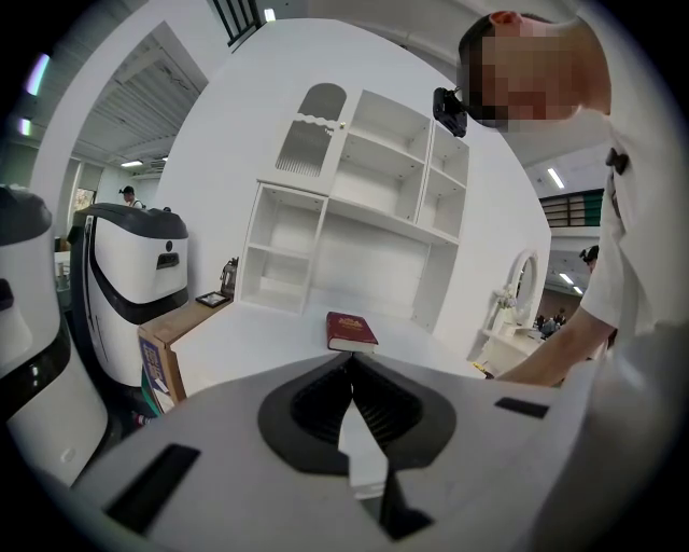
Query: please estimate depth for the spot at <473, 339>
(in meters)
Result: I'd say 1.171 m.
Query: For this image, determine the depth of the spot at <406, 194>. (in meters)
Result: 0.794 m or so.
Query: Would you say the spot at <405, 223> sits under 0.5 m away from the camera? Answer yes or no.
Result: no
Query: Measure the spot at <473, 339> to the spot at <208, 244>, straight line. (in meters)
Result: Roughly 2.141 m.
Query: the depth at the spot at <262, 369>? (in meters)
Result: Somewhere near 0.320 m.
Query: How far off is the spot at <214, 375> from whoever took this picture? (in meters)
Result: Close to 0.280 m.
